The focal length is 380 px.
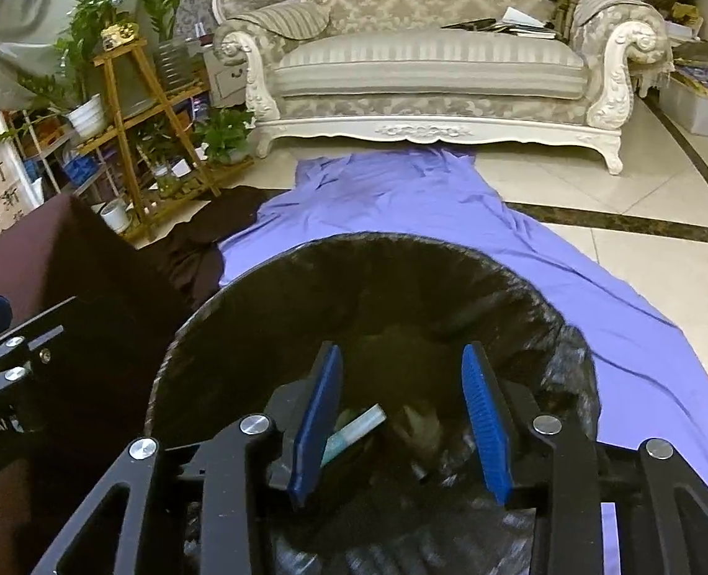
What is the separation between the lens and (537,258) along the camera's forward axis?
3.151 feet

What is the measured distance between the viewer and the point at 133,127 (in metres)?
1.204

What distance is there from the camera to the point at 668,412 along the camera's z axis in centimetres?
57.3

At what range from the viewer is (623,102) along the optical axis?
3.206ft

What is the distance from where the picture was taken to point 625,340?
2.379ft

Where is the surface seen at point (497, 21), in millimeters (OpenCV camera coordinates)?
(611, -1191, 1318)

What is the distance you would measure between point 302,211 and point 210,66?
153.9cm

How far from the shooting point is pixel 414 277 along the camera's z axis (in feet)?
0.956

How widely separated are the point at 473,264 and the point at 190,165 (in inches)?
61.74

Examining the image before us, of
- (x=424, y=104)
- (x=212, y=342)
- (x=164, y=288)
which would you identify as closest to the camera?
(x=212, y=342)

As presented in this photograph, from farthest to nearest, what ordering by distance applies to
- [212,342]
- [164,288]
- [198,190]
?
1. [198,190]
2. [164,288]
3. [212,342]

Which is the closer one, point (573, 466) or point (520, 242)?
point (573, 466)

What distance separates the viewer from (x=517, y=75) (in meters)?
1.065

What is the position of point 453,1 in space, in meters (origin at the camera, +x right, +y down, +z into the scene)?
(0.432, -1.362, 1.405)

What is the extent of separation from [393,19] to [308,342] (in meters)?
1.853

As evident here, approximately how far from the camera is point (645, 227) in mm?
970

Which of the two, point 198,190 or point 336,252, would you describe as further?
point 198,190

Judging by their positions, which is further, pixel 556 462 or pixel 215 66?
pixel 215 66

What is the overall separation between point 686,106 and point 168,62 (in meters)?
2.537

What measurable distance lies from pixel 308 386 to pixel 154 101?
1.494 metres

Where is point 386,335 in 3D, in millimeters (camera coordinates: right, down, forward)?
(28, 42, 329)

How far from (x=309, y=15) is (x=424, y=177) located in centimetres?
109.4

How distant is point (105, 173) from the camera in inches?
56.22
